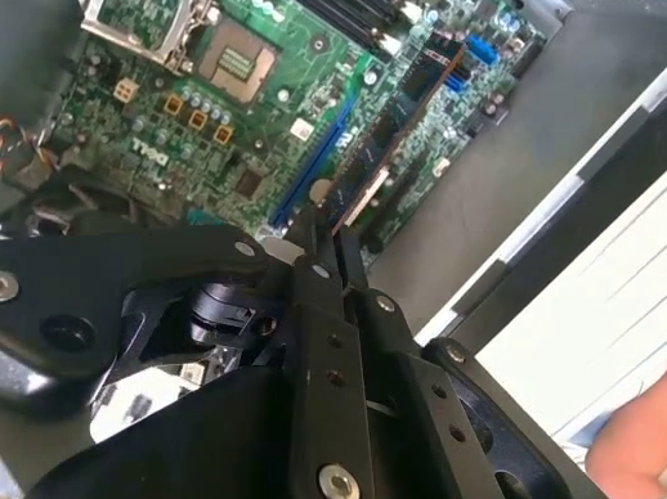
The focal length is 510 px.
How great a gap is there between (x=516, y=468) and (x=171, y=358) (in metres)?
0.07

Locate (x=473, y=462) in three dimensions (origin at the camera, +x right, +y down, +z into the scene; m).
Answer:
(0.021, 0.032, 0.076)

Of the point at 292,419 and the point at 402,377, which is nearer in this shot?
the point at 292,419

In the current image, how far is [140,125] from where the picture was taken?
0.33 metres

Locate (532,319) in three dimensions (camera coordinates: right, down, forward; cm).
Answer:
(16.9, 6.0, 44.2)

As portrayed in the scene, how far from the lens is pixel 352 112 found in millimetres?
340

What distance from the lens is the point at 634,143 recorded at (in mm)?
196

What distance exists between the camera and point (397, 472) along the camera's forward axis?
0.256 feet

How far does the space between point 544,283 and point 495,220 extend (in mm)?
67

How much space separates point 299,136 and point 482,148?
0.12m

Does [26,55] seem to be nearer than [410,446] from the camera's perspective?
No

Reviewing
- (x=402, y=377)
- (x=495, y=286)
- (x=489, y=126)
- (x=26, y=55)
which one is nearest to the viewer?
(x=402, y=377)

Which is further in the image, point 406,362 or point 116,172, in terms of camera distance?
point 116,172

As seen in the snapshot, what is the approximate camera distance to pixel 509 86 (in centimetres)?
33.4

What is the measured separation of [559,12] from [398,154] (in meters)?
0.13

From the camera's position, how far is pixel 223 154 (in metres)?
0.35

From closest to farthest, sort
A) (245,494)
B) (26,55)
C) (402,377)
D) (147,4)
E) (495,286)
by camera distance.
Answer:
(245,494)
(402,377)
(495,286)
(26,55)
(147,4)

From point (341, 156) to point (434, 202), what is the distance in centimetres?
7.2

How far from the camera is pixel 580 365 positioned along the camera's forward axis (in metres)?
0.47

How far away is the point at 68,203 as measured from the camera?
0.886ft

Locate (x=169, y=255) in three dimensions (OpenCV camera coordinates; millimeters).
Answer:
(-31, 1, 96)

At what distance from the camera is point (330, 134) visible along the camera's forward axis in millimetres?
336

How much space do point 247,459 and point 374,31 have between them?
293 mm
